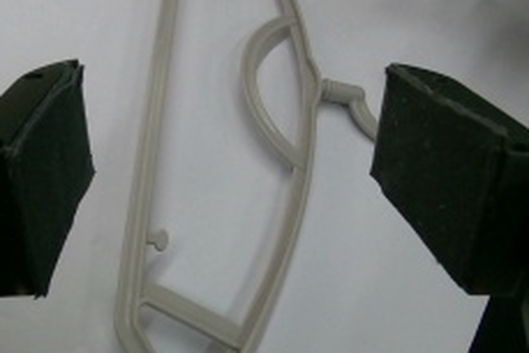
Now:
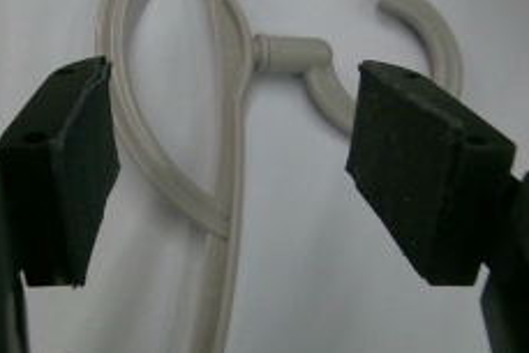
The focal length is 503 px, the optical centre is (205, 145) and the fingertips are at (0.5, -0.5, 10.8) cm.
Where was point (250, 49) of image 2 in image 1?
[321, 85]
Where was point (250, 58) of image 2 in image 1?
[320, 89]
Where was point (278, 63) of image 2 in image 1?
[335, 95]
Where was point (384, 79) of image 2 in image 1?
[414, 83]
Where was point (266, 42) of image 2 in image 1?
[330, 83]
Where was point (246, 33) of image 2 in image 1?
[318, 77]
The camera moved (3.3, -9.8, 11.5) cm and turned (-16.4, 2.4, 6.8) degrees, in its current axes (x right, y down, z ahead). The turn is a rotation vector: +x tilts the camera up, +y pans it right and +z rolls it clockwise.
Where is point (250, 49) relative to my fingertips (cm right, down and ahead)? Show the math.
Match in image 1: (321, 85)
Lens distortion: small
Without the rotation = (321, 85) rotated by (16.4, -2.4, -6.8) degrees = (290, -83)
Disparity in y = -83 − 49 = -132 px
Pixels from centre = -83 − 145 = -228 px
Depth = (focal length × move down − pixels from centre × move ahead) ÷ disparity = (503 × (-9.8) − (-228) × 11.5) ÷ (-132) = (-4929.4 − (-2622)) ÷ (-132) = -2307.4 ÷ (-132) = 17.5 cm
Right of the camera = (x − centre x) × depth ÷ focal length = (250 − 205) × 17.5 ÷ 503 = 1.6 cm
Down from the camera = (y − centre y) × depth ÷ focal length = (49 − 145) × 17.5 ÷ 503 = -3.3 cm
From the fingertips = (right, down, depth) − fingertips = (1.6, -3.3, 17.5) − (0.5, -0.5, 10.8) = (1.1, -2.8, 6.7) cm
Between the fingers? no
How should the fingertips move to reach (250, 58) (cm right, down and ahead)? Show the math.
Match in image 1: (320, 89)
Lens distortion: small
Without the rotation = (320, 89) rotated by (16.4, -2.4, -6.8) degrees = (289, -78)
Disparity in y = -78 − 58 = -136 px
Pixels from centre = -78 − 145 = -223 px
Depth = (focal length × move down − pixels from centre × move ahead) ÷ disparity = (503 × (-9.8) − (-223) × 11.5) ÷ (-136) = (-4929.4 − (-2564.5)) ÷ (-136) = -2364.9 ÷ (-136) = 17.4 cm
Right of the camera = (x − centre x) × depth ÷ focal length = (250 − 205) × 17.4 ÷ 503 = 1.6 cm
Down from the camera = (y − centre y) × depth ÷ focal length = (58 − 145) × 17.4 ÷ 503 = -3.0 cm
From the fingertips = (right, down, depth) − fingertips = (1.6, -3.0, 17.4) − (0.5, -0.5, 10.8) = (1.1, -2.5, 6.6) cm
Between the fingers? no
